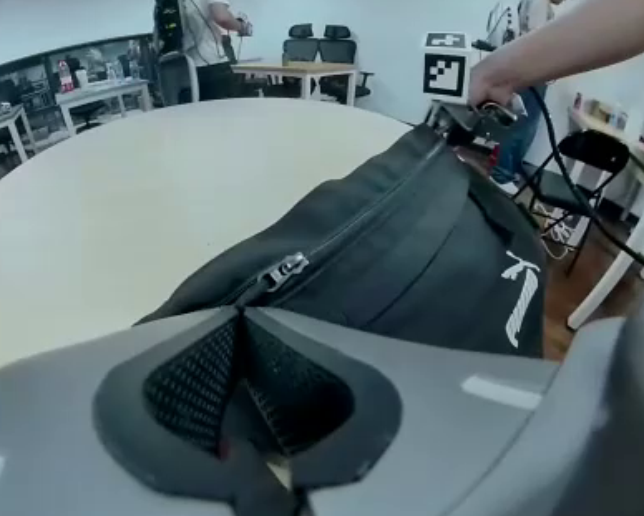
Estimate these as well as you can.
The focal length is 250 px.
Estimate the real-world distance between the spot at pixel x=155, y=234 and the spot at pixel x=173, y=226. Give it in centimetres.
about 2.4 centimetres

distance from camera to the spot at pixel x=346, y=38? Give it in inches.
about 95.3 inches

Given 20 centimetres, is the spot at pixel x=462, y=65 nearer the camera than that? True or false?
false

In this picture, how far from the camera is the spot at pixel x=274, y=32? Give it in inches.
about 112.0 inches

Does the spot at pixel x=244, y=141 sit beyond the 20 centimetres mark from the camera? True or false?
true

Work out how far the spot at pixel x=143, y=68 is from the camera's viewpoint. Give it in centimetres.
about 243.2 centimetres

